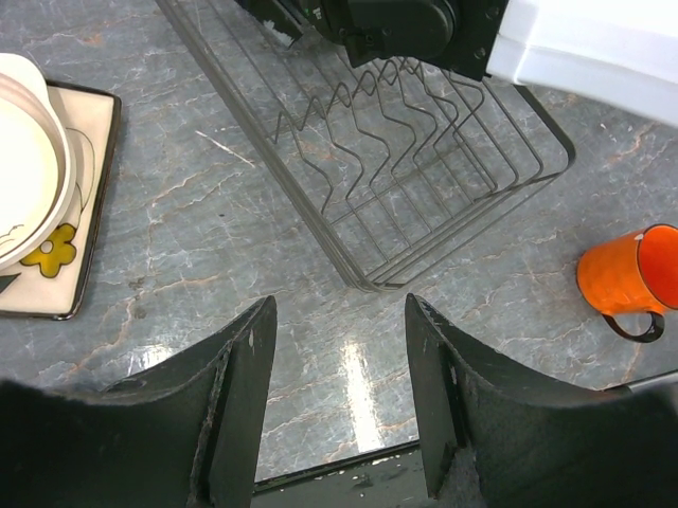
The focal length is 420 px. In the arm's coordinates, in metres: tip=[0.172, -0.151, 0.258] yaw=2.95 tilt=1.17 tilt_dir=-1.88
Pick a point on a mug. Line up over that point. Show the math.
Mug: pixel (627, 275)
Where the gripper would land: (274, 348)
Error right in the picture ≈ 0.343 m
Error up in the picture ≈ 0.070 m
Picture right, in the arm's axes = (cos(yaw), sin(yaw)) = (cos(2.95), sin(2.95)) = (-0.982, 0.190)
Picture up, in the arm's axes = (-sin(yaw), cos(yaw)) = (-0.190, -0.982)
Move = error right · picture right + error up · picture up = 0.343 · (-0.982, 0.190) + 0.070 · (-0.190, -0.982) = (-0.350, -0.004) m
New position = tip + move = (0.172, -0.151) + (-0.350, -0.004) = (-0.178, -0.155) m
Distance to move = √((-0.350)² + (-0.004)²) = 0.350 m
Lined up before the move (within 0.02 m)? 0.350 ≥ 0.02, so no
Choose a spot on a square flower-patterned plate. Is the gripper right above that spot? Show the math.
Square flower-patterned plate: pixel (43, 286)
Where the gripper would land: (274, 348)
Error right in the picture ≈ -0.190 m
Error up in the picture ≈ 0.047 m
Picture right, in the arm's axes = (cos(yaw), sin(yaw)) = (cos(2.95), sin(2.95)) = (-0.982, 0.190)
Picture up, in the arm's axes = (-sin(yaw), cos(yaw)) = (-0.190, -0.982)
Move = error right · picture right + error up · picture up = -0.190 · (-0.982, 0.190) + 0.047 · (-0.190, -0.982) = (0.178, -0.082) m
New position = tip + move = (0.172, -0.151) + (0.178, -0.082) = (0.350, -0.233) m
Distance to move = √(0.178² + (-0.082)²) = 0.196 m
Lined up (within 0.02 m)? 0.196 ≥ 0.02, so no
